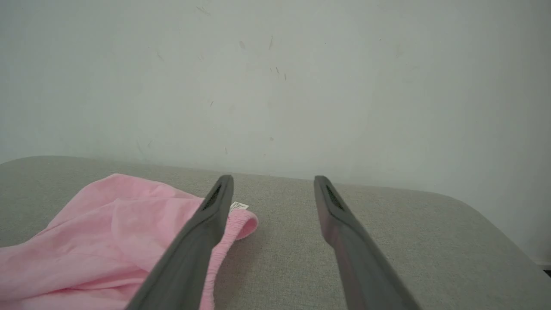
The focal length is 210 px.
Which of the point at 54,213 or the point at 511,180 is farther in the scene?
the point at 511,180

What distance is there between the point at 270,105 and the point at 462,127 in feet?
1.45

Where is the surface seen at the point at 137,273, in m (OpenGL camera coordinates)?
(-0.136, -0.119, -0.207)

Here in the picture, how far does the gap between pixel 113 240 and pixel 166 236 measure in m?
0.06

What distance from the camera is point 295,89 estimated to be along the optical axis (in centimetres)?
48.1

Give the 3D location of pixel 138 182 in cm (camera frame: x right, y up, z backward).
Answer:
(-20.4, -4.2, -31.7)

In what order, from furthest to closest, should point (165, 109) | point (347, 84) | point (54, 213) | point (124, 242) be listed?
point (165, 109) > point (347, 84) > point (54, 213) > point (124, 242)

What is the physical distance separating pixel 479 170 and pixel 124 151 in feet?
3.19

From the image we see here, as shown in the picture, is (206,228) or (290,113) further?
(290,113)

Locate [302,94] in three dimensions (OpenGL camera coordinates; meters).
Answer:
(0.065, 0.136, -0.483)

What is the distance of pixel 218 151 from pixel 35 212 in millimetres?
364

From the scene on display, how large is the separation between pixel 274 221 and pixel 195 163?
1.268 ft

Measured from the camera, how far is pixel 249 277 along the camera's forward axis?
0.23 meters

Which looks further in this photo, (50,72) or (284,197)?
(50,72)

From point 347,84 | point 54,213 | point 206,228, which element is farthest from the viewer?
point 347,84

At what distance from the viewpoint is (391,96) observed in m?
0.46

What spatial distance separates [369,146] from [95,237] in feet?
1.74

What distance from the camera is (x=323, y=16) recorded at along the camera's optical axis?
0.41 m

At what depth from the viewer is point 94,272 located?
19.6 centimetres

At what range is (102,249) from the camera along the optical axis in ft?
0.72

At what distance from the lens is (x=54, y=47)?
52.0cm

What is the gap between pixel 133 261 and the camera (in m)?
0.21

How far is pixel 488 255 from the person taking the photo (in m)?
0.28
